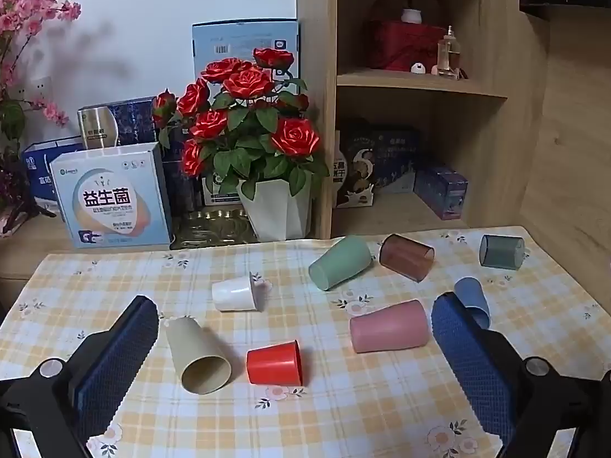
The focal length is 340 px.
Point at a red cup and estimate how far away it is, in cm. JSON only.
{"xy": [278, 363], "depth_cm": 38.8}
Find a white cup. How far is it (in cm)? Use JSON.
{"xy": [235, 294], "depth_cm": 51.8}
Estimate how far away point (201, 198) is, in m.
0.921
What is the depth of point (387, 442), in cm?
32.2
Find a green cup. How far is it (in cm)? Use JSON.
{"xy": [348, 256], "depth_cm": 59.4}
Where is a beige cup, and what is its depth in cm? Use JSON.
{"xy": [185, 338], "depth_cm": 41.2}
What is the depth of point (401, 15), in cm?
78.6
